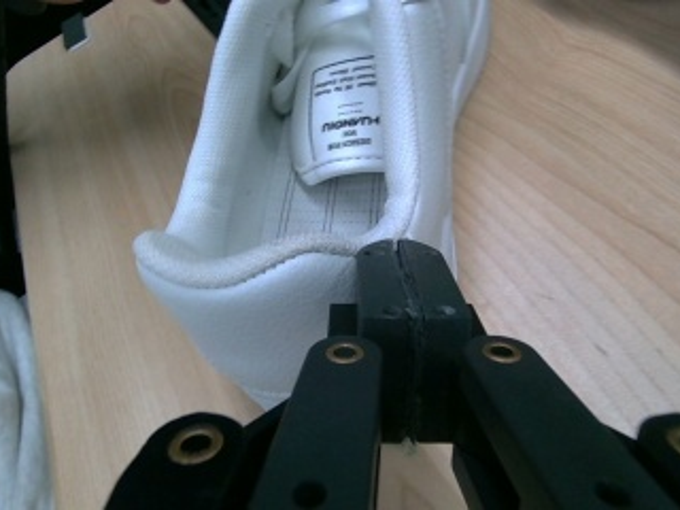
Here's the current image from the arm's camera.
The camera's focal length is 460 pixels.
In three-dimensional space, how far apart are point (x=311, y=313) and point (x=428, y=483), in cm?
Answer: About 7.8cm apart.
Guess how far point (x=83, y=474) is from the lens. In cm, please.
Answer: The camera is 19.4cm from point (x=83, y=474).
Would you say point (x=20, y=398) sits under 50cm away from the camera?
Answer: yes
